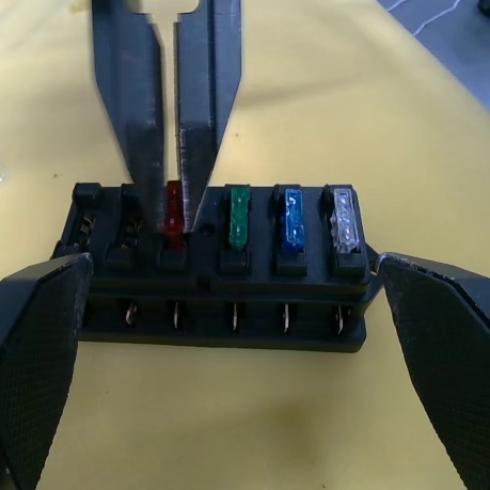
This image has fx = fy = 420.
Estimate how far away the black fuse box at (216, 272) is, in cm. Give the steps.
True size ≈ 4.8 cm
Edge pixels: (216, 345), (218, 187)
Size in pixels = √((218 - 216)² + (345 - 187)²) = 158 px
Depth = focal length · true size / size in pixels = 420 · 4.8 / 158 = 12.8 cm
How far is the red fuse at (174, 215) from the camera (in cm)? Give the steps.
True size ≈ 1.9 cm
Edge pixels: (174, 180), (174, 249)
Size in pixels = 249 - 180 = 69 px
Depth = focal length · true size / size in pixels = 420 · 1.9 / 69 = 11.6 cm
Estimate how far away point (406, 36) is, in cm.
22.4
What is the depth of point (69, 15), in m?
0.268
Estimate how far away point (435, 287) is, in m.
0.077
